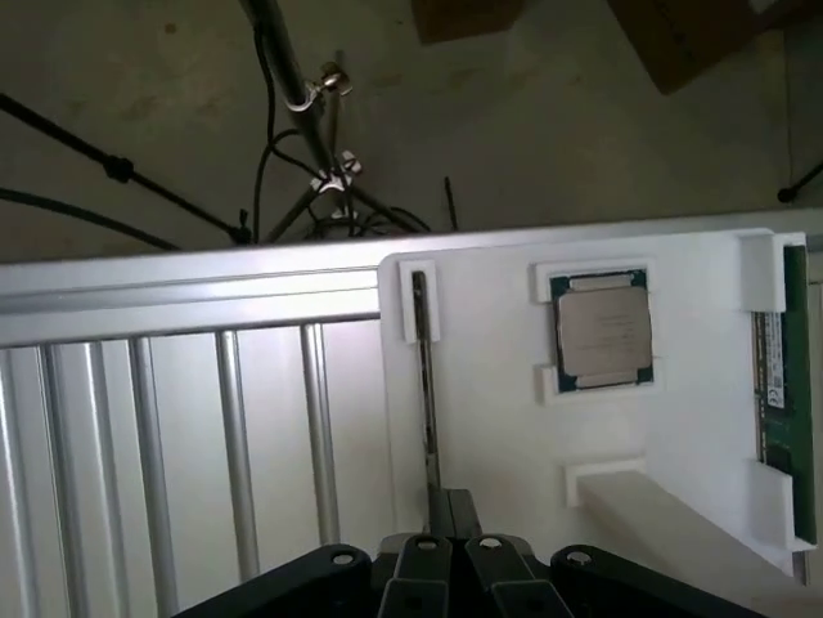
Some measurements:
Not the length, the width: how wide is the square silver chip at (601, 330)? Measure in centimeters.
Best guess: 4.4 centimeters.
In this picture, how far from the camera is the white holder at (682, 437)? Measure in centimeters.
That's 24.5 centimeters.
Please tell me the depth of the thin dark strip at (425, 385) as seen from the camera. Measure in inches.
Depth: 8.7 inches.
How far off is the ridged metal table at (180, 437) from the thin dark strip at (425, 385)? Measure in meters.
roughly 0.117 meters
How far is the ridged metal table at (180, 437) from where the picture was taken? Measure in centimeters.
I'd estimate 23.4 centimeters.
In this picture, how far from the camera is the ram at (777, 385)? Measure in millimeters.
That's 233 millimeters.
